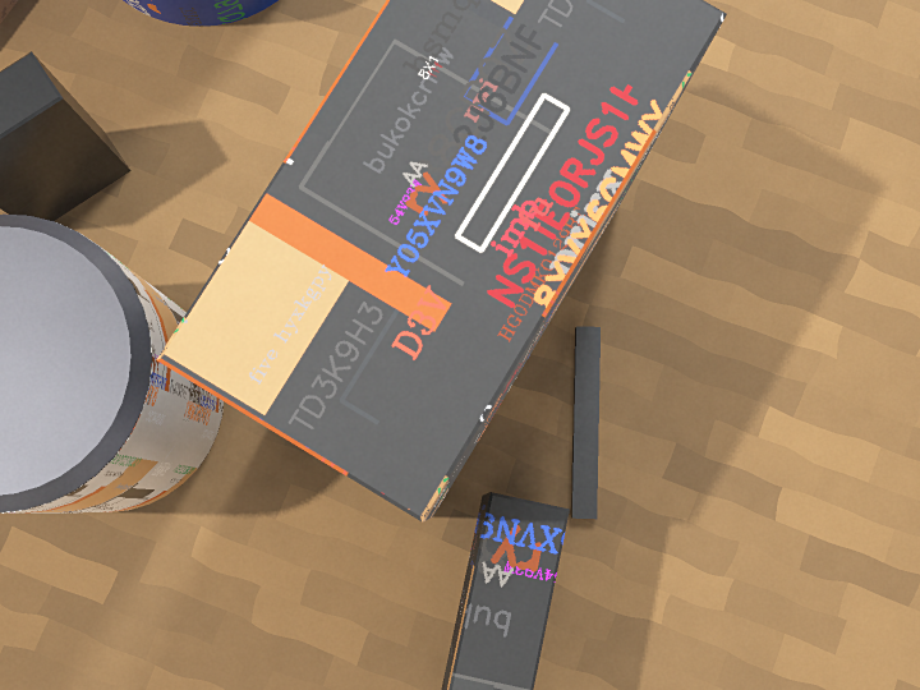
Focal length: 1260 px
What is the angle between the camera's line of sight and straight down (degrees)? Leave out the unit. 7
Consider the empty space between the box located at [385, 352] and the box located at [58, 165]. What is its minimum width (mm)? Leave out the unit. 85
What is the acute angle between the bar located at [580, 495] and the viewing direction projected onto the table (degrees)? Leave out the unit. 2
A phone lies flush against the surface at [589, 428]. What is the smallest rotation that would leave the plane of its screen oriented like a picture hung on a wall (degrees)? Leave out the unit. 90
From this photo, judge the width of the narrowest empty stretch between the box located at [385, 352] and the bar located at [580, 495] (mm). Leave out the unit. 8
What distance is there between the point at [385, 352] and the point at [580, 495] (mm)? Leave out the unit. 174
